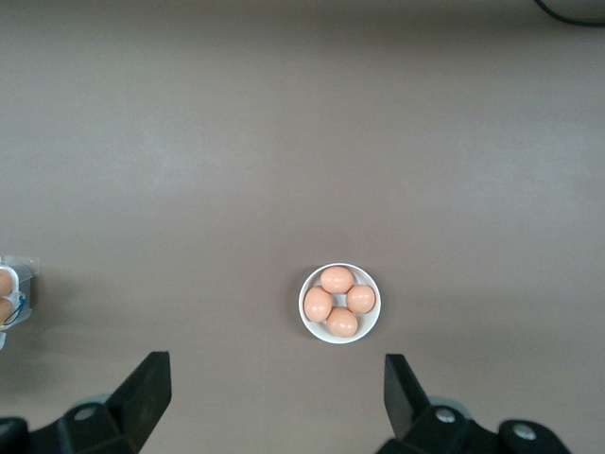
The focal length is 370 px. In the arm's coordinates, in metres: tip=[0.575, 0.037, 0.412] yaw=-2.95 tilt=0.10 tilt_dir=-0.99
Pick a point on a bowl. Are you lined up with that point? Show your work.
Bowl: pixel (366, 321)
Where the gripper would land: (305, 259)
Error right in the image: about 0.089 m
Error up in the image: about -0.088 m
Image right, in the arm's axes = (cos(yaw), sin(yaw)) = (cos(-2.95), sin(-2.95)) = (-0.982, -0.190)
Image up, in the arm's axes = (-sin(yaw), cos(yaw)) = (0.190, -0.982)
Move = error right * image right + error up * image up = 0.089 * (-0.982, -0.190) + (-0.088) * (0.190, -0.982) = (-0.104, 0.070) m
Goal = tip + move = (0.575, 0.037) + (-0.104, 0.070) = (0.471, 0.107) m
Distance to move = sqrt((-0.104)^2 + 0.070^2) = 0.125 m
Lined up (within 0.02 m)? 0.125 >= 0.02, so no
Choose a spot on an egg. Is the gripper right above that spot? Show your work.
Egg: pixel (341, 321)
Where the gripper would land: (305, 259)
Error right in the image: about 0.053 m
Error up in the image: about -0.085 m
Image right, in the arm's axes = (cos(yaw), sin(yaw)) = (cos(-2.95), sin(-2.95)) = (-0.982, -0.190)
Image up, in the arm's axes = (-sin(yaw), cos(yaw)) = (0.190, -0.982)
Move = error right * image right + error up * image up = 0.053 * (-0.982, -0.190) + (-0.085) * (0.190, -0.982) = (-0.068, 0.073) m
Goal = tip + move = (0.575, 0.037) + (-0.068, 0.073) = (0.507, 0.110) m
Distance to move = sqrt((-0.068)^2 + 0.073^2) = 0.100 m
Lined up (within 0.02 m)? 0.100 >= 0.02, so no
